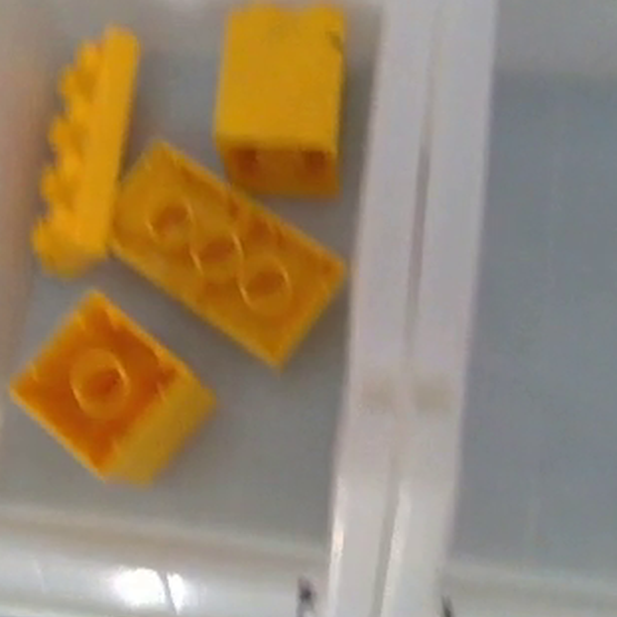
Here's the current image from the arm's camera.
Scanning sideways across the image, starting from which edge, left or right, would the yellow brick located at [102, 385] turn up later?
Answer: right
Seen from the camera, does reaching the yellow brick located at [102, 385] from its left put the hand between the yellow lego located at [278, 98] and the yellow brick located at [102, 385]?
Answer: no
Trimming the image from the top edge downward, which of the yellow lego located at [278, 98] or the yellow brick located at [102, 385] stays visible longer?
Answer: the yellow brick
